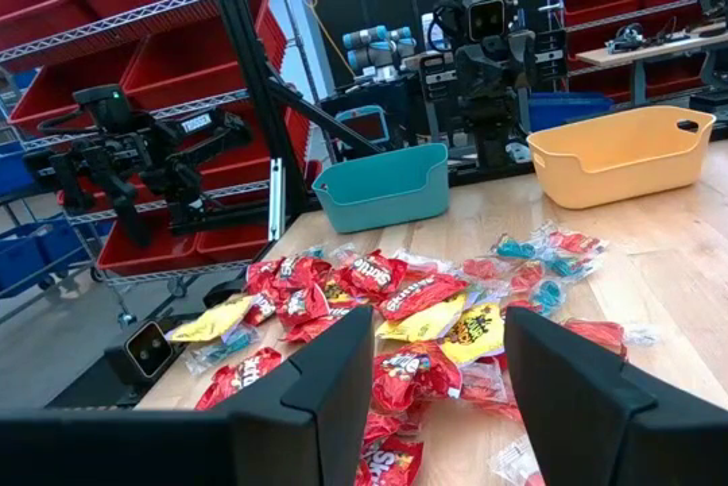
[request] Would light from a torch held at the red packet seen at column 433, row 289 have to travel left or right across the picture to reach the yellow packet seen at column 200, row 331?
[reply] Left
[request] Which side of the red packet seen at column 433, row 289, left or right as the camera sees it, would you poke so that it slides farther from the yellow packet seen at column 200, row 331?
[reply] Left
